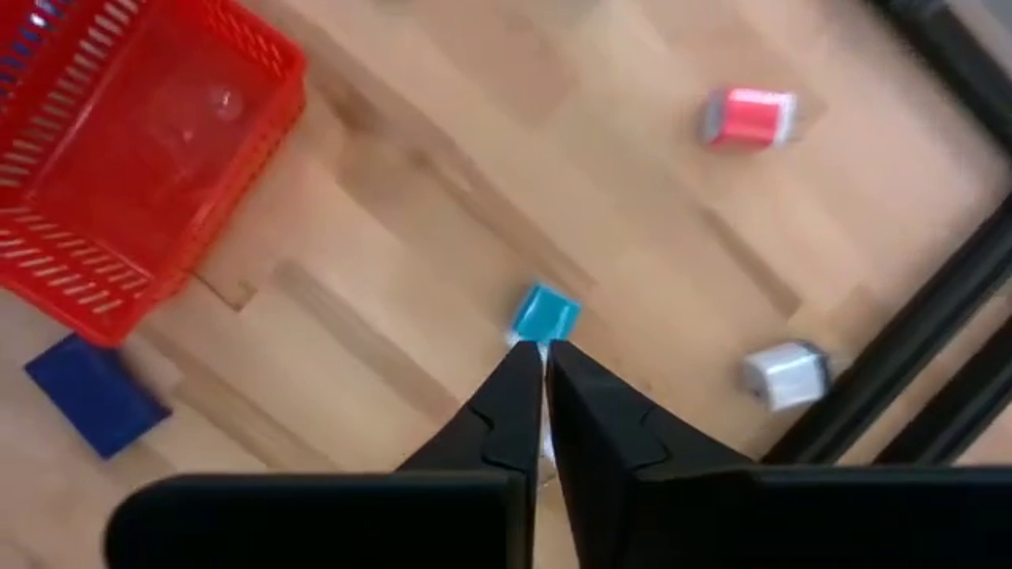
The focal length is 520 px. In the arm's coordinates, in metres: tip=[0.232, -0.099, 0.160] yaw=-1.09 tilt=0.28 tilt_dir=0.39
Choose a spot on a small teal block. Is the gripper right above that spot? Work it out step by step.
Small teal block: at (544, 313)
Going straight down, the gripper lands at: (514, 284)
Gap right in the picture ≈ 0.015 m
Gap up in the picture ≈ -0.014 m
Picture right, in the arm's axes = (cos(yaw), sin(yaw)) = (cos(-1.09), sin(-1.09)) = (0.462, -0.887)
Picture up, in the arm's axes = (-sin(yaw), cos(yaw)) = (0.887, 0.462)
Move = gap right * picture right + gap up * picture up = 0.015 * (0.462, -0.887) + (-0.014) * (0.887, 0.462) = (-0.005, -0.020) m
Goal = tip + move = (0.232, -0.099) + (-0.005, -0.020) = (0.227, -0.119) m
Distance to move = sqrt((-0.005)^2 + (-0.020)^2) = 0.021 m
Lined up (within 0.02 m)? 0.021 >= 0.02, so no
